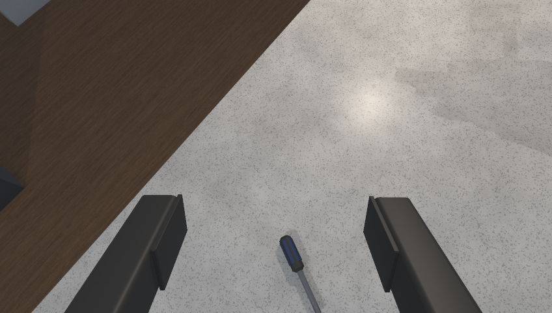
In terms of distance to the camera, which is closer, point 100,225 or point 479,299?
point 479,299

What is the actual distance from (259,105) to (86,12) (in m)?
2.184

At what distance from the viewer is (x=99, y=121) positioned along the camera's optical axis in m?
1.695

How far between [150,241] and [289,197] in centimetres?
33.9

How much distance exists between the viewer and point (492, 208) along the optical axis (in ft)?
1.252

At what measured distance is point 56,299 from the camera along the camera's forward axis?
1.310ft

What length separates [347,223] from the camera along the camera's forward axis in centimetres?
39.5

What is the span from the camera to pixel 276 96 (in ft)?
1.598

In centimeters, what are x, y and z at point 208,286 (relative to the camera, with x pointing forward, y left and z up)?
(38.4, 8.1, -15.6)

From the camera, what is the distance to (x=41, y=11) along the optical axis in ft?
7.043

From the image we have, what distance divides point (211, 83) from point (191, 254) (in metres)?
1.425

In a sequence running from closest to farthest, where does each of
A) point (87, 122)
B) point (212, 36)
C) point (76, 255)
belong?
1. point (76, 255)
2. point (87, 122)
3. point (212, 36)

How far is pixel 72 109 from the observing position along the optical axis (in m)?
1.752

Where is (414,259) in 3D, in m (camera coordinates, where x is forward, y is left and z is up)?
(0.079, -0.034, -0.025)

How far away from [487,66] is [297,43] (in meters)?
0.286

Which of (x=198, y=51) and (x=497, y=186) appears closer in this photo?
(x=497, y=186)

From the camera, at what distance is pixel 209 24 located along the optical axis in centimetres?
190.1
